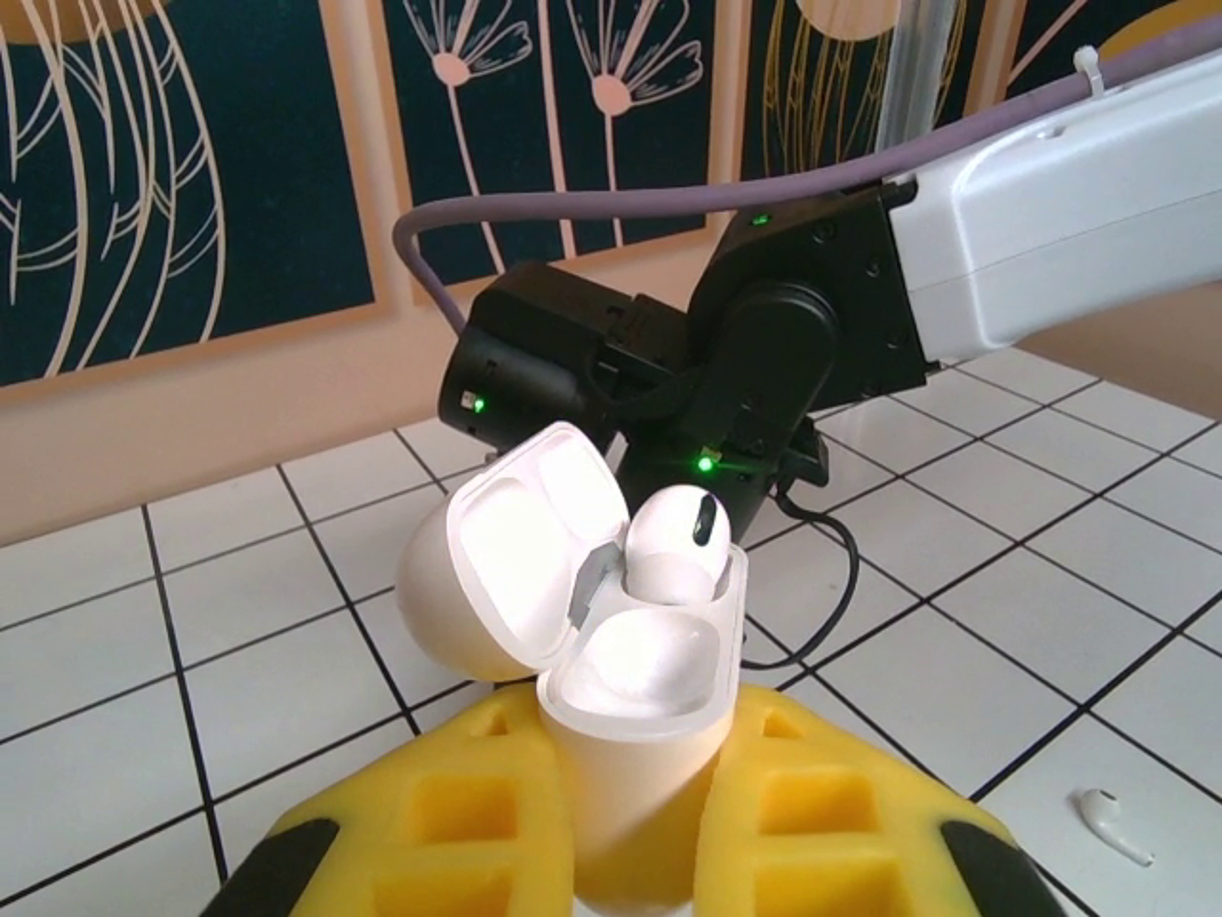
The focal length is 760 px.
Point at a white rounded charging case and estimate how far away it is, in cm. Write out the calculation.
Pixel: (510, 574)
Opposite edges: (487, 470), (703, 764)
Apparent size = sqrt((703 - 487)^2 + (764 - 470)^2) = 365 px
Physical size: about 4.0 cm
Distance = focal length * physical size / apparent size = 760 * 4.0 / 365 = 8.3 cm
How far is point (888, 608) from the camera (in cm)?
46.3
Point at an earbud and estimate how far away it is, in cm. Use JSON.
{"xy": [676, 553], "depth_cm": 10.3}
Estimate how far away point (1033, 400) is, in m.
0.684
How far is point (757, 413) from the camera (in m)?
0.228
